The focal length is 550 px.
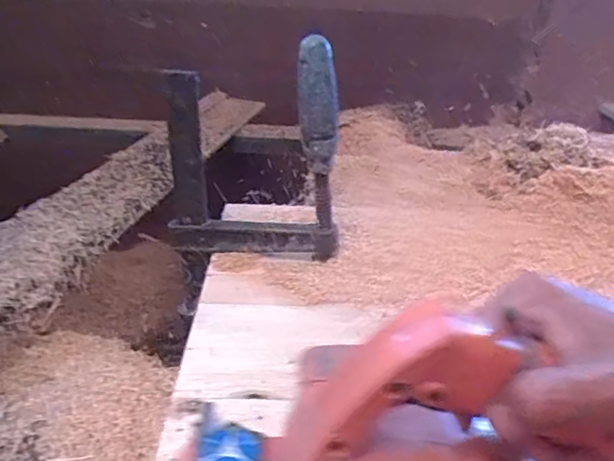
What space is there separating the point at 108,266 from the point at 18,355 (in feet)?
0.536

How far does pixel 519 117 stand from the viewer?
1607 millimetres

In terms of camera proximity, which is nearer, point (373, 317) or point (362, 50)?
point (373, 317)

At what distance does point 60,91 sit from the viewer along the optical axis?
1.401 m

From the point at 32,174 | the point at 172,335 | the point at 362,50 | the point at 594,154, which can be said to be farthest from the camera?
the point at 362,50

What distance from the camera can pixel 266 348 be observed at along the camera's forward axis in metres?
0.448

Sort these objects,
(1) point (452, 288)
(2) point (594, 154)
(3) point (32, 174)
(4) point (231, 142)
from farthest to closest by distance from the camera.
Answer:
1. (3) point (32, 174)
2. (4) point (231, 142)
3. (2) point (594, 154)
4. (1) point (452, 288)

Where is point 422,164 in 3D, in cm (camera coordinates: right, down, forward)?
(18.3, -10.4, 87.8)

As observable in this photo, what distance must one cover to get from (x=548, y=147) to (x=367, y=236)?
0.304 meters

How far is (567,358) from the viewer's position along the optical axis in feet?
0.775

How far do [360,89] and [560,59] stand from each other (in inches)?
23.88

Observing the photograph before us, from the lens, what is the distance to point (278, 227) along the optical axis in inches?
21.55

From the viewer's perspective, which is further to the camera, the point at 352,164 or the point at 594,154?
the point at 352,164

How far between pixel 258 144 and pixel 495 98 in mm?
775

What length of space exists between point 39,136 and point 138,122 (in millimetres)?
214

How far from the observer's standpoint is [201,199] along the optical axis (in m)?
1.010

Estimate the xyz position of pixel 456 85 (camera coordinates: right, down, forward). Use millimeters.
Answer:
(431, -418, 1596)

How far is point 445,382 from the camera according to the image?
23.3cm

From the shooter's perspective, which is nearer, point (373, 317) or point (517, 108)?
point (373, 317)

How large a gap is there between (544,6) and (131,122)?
46.83 inches

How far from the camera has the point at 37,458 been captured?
451mm

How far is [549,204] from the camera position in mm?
650

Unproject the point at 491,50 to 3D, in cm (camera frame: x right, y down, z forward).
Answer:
(53.1, -51.7, 159.1)
